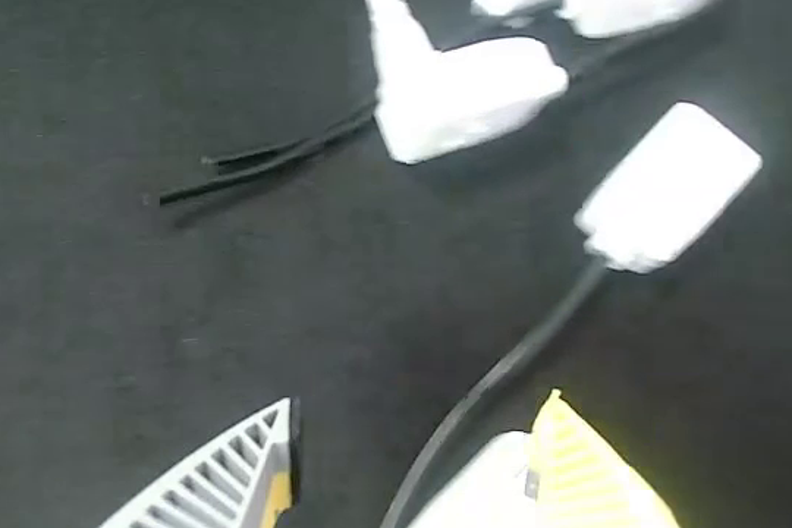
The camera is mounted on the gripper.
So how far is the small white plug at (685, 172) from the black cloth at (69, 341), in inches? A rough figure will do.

8 in

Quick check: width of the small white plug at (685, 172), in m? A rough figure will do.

0.03 m

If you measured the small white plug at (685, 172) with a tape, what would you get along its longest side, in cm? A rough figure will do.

5 cm

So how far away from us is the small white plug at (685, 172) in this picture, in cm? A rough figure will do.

20 cm

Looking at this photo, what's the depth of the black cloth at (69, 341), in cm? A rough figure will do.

20 cm

